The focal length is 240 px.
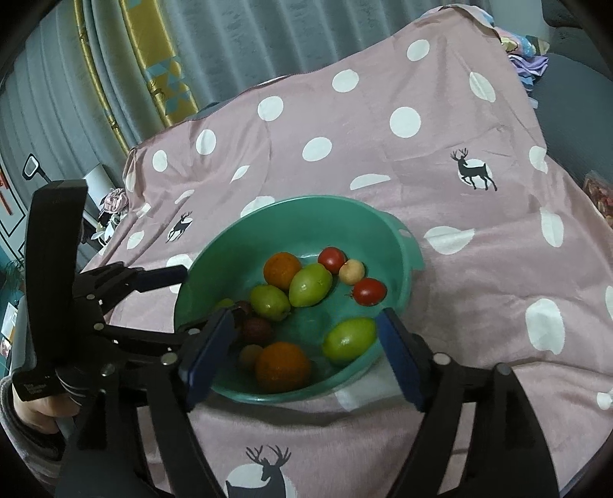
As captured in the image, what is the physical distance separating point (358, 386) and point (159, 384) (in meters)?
0.159

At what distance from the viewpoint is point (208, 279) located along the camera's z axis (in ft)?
0.780

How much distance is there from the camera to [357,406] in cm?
15.6

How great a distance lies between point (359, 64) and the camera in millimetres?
423

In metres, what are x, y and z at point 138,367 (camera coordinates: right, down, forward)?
(-0.083, 0.057, 0.082)

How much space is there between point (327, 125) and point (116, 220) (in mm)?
821

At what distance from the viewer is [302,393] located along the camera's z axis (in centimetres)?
11.0

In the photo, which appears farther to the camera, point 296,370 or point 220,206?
point 220,206

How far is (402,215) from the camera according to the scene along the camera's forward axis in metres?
0.294

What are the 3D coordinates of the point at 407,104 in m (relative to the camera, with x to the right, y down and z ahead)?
(0.206, -0.304, 0.389)

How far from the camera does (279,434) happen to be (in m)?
0.128

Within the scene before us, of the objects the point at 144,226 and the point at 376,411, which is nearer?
the point at 376,411

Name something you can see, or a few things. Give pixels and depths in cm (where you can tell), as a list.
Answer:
- grey sleeve (27,448)
- green bowl (306,218): 26.1 cm

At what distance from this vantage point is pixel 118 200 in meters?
0.681

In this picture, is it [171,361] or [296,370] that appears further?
[296,370]

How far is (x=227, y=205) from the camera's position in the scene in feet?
1.508

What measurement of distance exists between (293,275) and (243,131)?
1.545ft

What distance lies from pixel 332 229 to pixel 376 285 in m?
0.080
